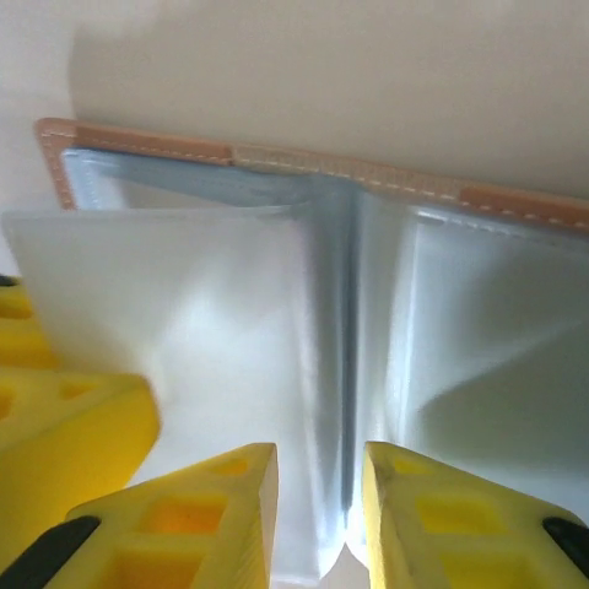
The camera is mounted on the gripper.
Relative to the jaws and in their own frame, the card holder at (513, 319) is 2.8 centimeters to the right, 3.7 centimeters up and 0.6 centimeters back.
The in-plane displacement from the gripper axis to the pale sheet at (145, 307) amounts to 3.1 centimeters to the left and 3.2 centimeters up.
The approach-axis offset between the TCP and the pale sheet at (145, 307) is 0.6 centimeters.
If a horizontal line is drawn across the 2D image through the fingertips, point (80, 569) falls below it.
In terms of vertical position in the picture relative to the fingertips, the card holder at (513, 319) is further up.
